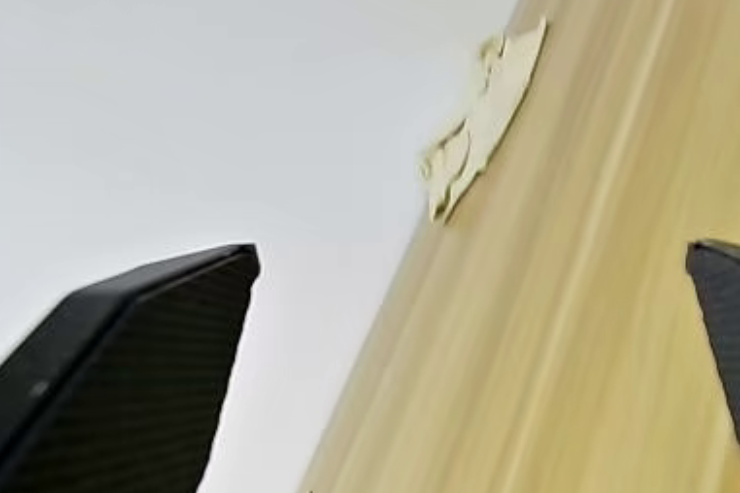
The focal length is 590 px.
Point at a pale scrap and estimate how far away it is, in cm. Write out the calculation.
Pixel: (476, 121)
Opposite edges: (427, 215), (526, 32)
Size in the image = √((526 - 427)² + (215 - 32)²) = 208 px
True size ≈ 22.7 cm
Distance from the camera = focal length × true size / size in the image = 590 × 22.7 / 208 = 64.4 cm
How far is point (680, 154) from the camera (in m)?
0.28
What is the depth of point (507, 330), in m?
0.35
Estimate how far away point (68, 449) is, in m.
0.06
